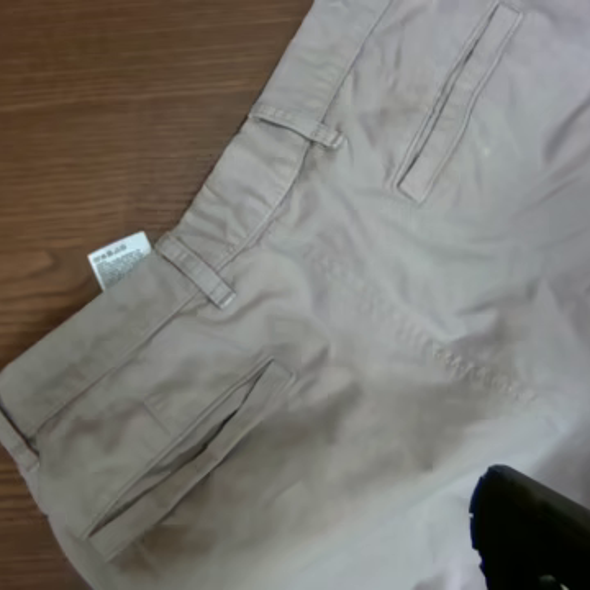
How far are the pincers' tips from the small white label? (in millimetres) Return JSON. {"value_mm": 241}
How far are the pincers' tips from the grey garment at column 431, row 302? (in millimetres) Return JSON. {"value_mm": 262}
